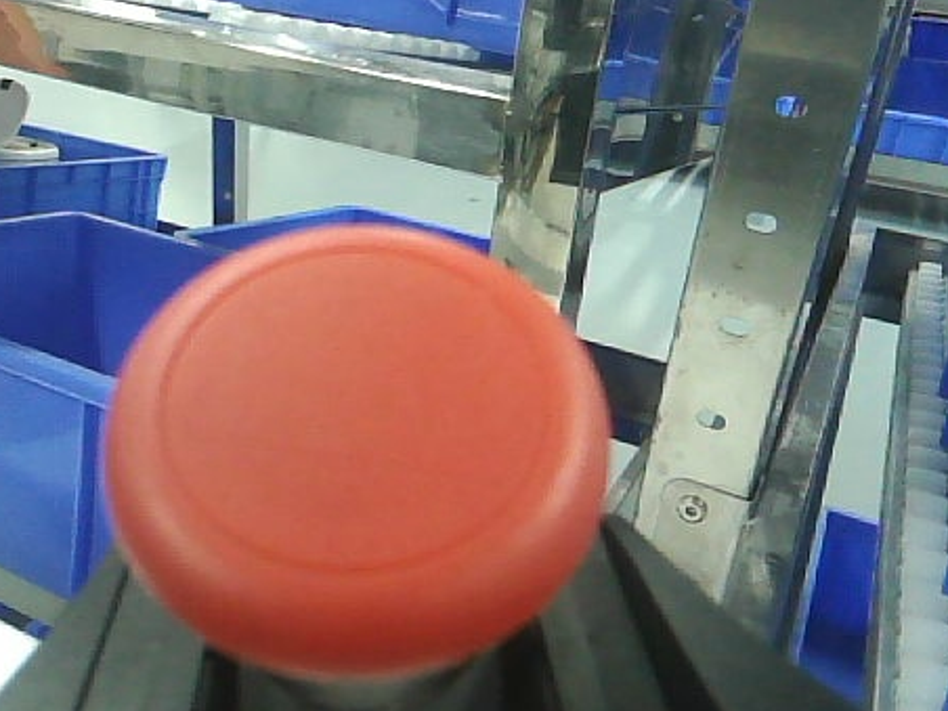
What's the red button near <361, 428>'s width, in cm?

3.7 cm

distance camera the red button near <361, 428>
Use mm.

76 mm

